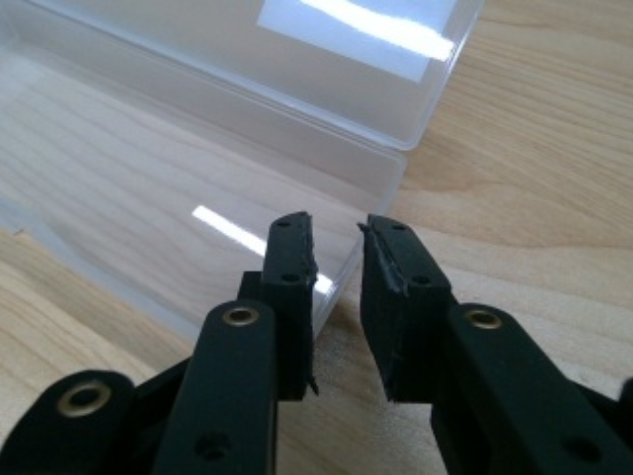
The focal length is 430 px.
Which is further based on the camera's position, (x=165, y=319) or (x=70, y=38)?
(x=70, y=38)

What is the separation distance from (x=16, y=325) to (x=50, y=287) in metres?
0.013

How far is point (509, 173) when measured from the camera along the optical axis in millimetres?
146

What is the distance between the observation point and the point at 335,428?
10.4 cm

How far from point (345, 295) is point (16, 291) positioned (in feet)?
0.302

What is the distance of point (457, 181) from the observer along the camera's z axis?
0.470 ft

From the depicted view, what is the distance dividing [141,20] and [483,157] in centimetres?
12.8

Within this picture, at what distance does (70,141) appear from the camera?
14.6 centimetres

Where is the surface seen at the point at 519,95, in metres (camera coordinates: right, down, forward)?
(0.077, -0.054, 0.165)

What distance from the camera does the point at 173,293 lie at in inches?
4.71

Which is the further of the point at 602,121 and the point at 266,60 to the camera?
the point at 602,121

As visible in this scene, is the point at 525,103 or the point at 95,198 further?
the point at 525,103

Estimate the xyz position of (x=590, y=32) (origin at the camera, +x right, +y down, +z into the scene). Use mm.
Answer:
(117, -87, 186)

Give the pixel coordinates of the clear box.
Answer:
(180, 187)

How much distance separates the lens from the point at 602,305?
4.83 inches

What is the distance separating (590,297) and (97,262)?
0.142 meters

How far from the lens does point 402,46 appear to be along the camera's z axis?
0.124m

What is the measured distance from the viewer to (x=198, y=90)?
14.6 centimetres
